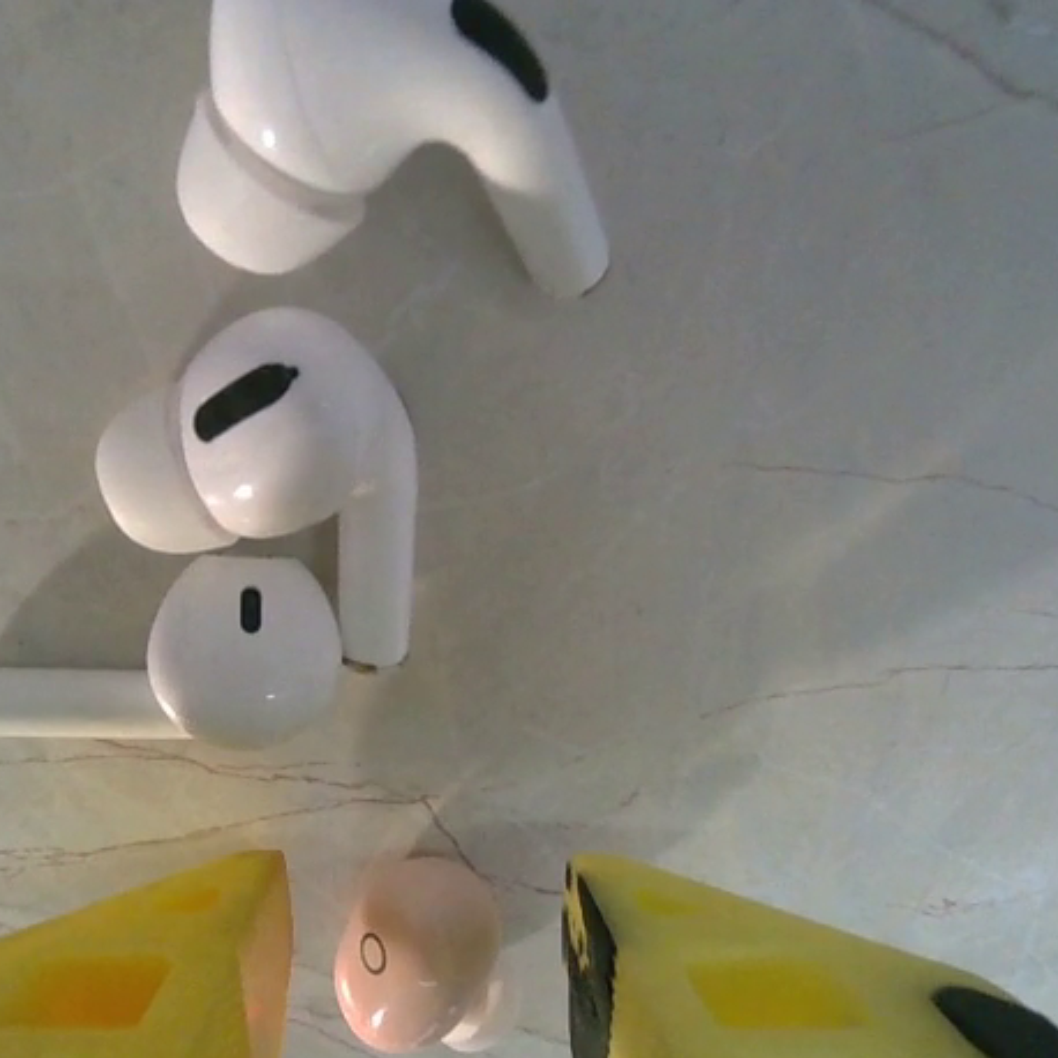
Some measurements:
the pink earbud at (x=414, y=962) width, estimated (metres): 0.018
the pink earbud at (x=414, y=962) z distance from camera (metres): 0.094
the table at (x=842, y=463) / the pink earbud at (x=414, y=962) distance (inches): 2.6
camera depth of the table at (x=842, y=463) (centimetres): 8.5
